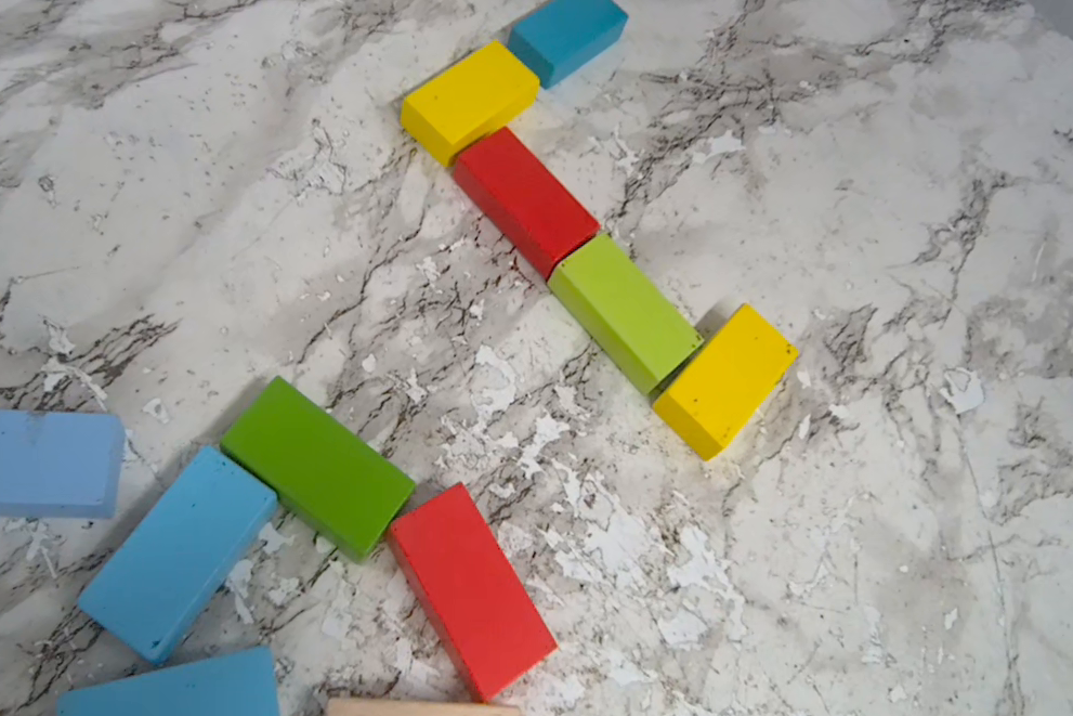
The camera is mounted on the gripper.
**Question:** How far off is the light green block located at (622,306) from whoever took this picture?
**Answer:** 11.6 inches

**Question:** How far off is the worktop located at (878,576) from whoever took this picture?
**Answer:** 11.3 inches

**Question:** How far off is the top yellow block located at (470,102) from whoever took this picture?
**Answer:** 12.6 inches

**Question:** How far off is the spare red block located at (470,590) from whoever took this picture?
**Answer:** 9.2 inches

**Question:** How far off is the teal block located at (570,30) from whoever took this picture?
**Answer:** 13.8 inches

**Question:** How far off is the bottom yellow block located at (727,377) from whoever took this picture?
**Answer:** 11.4 inches

